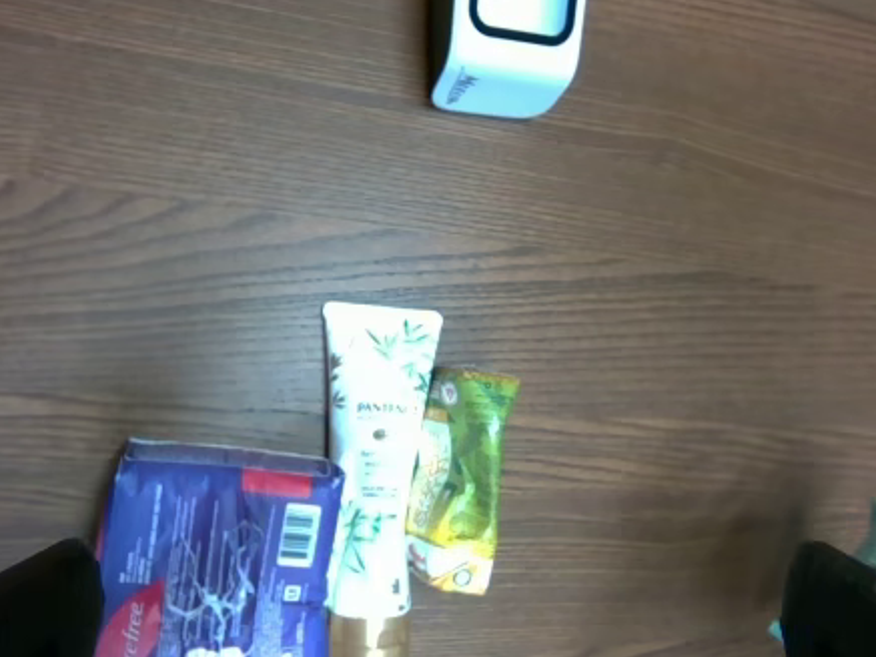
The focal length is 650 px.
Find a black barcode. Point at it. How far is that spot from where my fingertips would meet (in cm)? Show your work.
Where the fingertips would meet: pixel (425, 577), depth ≈ 9.5 cm
Black barcode: pixel (301, 517), depth ≈ 35.1 cm
Forward = object depth − fingertip depth = 35.1 − 9.5 = 25.6 cm
Right of the fingertips ≈ -6.9 cm
Down from the fingertips ≈ 5.8 cm
Distance = √(forward² + right² + down²) = √(25.6² + (-6.9)² + 5.8²) = 27.1 cm
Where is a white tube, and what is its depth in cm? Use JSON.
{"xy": [381, 337], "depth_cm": 41.3}
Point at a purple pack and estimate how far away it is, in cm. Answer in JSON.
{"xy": [217, 527], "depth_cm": 33.6}
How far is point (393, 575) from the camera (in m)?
0.38
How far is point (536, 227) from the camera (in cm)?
47.1
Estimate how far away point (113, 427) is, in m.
0.38
